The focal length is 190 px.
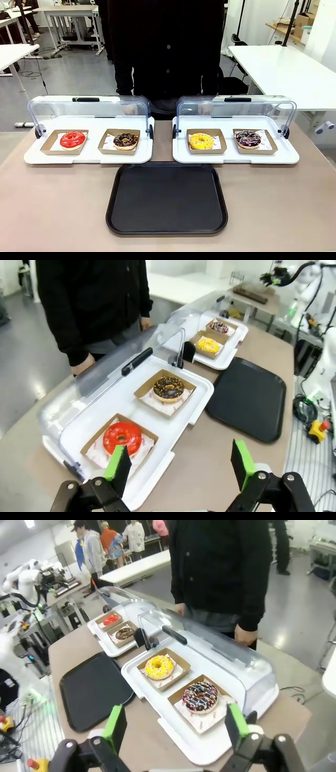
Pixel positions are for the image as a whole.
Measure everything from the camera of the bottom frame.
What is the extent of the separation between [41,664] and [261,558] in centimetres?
259.7

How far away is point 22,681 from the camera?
2.613 feet

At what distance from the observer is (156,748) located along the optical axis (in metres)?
0.432

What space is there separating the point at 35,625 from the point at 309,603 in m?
3.591

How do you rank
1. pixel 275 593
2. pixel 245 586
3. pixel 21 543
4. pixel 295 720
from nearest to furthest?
pixel 295 720 → pixel 245 586 → pixel 275 593 → pixel 21 543

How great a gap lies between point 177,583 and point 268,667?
1.961 ft

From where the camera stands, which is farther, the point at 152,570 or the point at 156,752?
the point at 152,570

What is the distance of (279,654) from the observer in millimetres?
1596

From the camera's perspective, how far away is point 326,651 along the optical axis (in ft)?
4.188

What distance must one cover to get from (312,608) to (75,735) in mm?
2810

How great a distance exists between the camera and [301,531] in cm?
306.9

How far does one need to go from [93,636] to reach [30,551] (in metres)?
5.138

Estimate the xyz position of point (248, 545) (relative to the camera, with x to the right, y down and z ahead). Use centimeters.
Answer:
(24.3, -31.7, 47.5)

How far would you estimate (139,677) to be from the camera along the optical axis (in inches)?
24.87

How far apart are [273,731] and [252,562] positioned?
1.595 feet

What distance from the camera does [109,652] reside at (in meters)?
0.759

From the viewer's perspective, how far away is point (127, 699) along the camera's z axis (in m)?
0.563

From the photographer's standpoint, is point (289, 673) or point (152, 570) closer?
point (289, 673)

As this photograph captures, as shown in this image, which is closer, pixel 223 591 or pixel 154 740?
pixel 154 740

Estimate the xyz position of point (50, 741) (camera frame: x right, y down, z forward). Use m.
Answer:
(-0.531, 0.410, 0.662)

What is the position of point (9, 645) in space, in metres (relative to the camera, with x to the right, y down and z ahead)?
(-0.808, -0.022, 0.715)

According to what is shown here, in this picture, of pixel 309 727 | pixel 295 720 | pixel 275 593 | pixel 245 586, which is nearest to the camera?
pixel 295 720

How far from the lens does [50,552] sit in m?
4.096
